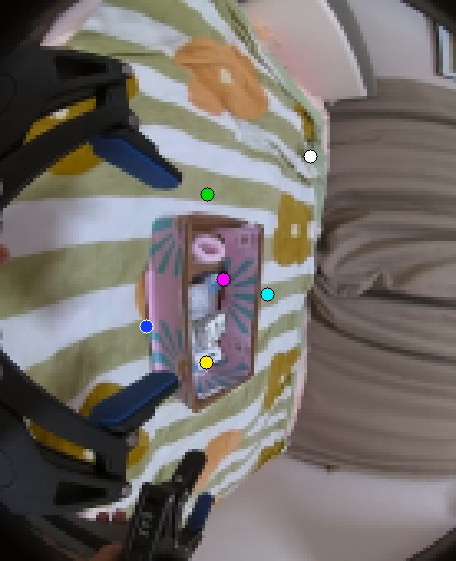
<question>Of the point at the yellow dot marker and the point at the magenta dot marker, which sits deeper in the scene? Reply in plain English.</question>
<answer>Given the point at the yellow dot marker and the point at the magenta dot marker, the farther one from the lens is the point at the magenta dot marker.</answer>
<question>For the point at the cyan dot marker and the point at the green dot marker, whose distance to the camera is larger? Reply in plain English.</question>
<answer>Of the point at the cyan dot marker and the point at the green dot marker, the one sitting further away is the point at the cyan dot marker.</answer>
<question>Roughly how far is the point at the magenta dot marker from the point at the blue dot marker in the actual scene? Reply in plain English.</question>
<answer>A string stretched from the point at the magenta dot marker to the point at the blue dot marker would measure 17.5 cm.</answer>
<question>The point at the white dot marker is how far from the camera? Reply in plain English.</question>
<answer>Along the camera's viewing axis, the point at the white dot marker is 70.1 cm out.</answer>
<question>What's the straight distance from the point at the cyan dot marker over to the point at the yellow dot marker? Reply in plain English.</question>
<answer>Measured point to point, the point at the cyan dot marker and the point at the yellow dot marker are 31.7 cm apart.</answer>
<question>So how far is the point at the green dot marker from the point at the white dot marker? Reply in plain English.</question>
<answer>The vector from the point at the green dot marker to the point at the white dot marker has a length of 53.6 cm.</answer>
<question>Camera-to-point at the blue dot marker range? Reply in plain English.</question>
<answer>The z-distance from the camera to the point at the blue dot marker is 34.4 cm.</answer>
